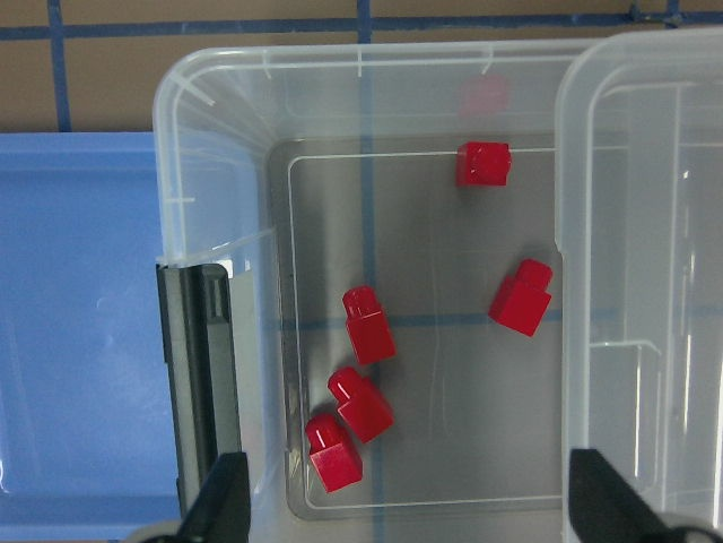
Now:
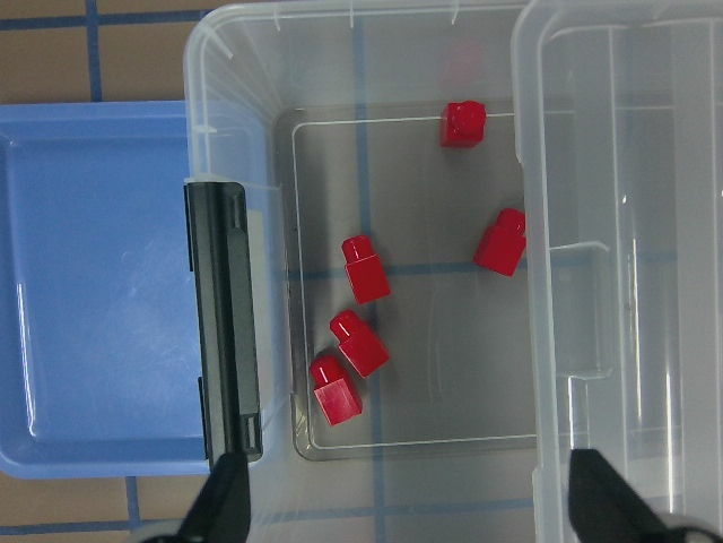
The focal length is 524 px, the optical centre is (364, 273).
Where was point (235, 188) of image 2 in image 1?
[216, 270]
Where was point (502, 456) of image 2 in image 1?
[512, 520]
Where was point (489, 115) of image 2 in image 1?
[515, 153]
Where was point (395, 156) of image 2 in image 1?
[405, 195]
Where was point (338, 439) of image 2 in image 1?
[335, 501]
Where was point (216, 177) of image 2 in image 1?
[193, 258]
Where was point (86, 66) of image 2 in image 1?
[52, 86]
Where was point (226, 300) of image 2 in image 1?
[205, 407]
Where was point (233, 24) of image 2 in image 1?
[213, 73]
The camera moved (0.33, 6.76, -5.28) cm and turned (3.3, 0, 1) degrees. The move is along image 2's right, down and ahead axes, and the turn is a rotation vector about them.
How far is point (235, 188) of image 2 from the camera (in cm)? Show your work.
In image 1: (216, 270)
Lens distortion: small
With the camera's turn undone = (216, 270) rotated by (-3.3, 0, -1) degrees = (216, 303)
Parallax in y = 303 − 188 = 115 px
Pixels from centre = 303 − 273 = 30 px
Depth = (focal length × move down − pixels from centre × move ahead) ÷ parallax = (524 × 6.76 − 30 × (-5.28)) ÷ 115 = (3542.24 − (-158.4)) ÷ 115 = 3700.64 ÷ 115 = 32.2 cm
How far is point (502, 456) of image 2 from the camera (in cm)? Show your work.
In image 1: (512, 520)
Lens distortion: small
With the camera's turn undone = (512, 520) rotated by (-3.3, 0, -1) degrees = (521, 555)
Parallax in y = 555 − 456 = 99 px
Pixels from centre = 555 − 273 = 282 px
Depth = (focal length × move down − pixels from centre × move ahead) ÷ parallax = (524 × 6.76 − 282 × (-5.28)) ÷ 99 = (3542.24 − (-1488.96)) ÷ 99 = 5031.2 ÷ 99 = 50.8 cm
